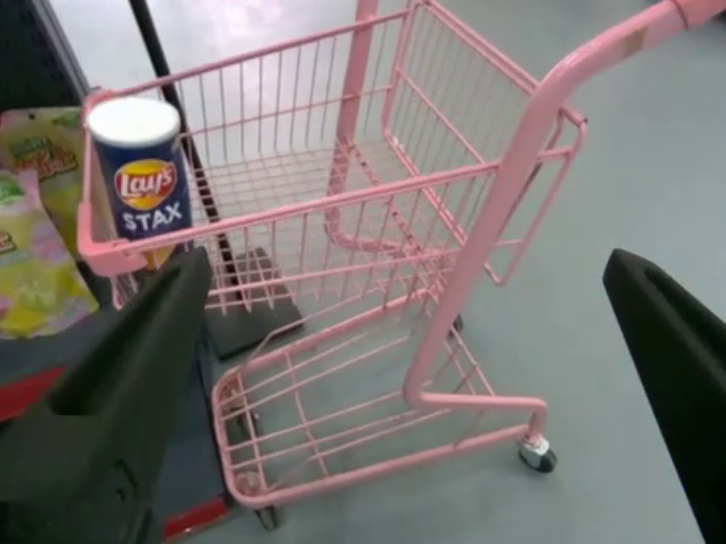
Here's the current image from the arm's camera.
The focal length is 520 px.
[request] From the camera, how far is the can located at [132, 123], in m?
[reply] 0.408 m
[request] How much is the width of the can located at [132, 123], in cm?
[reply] 6.3 cm
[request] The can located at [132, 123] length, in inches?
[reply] 4.5 in
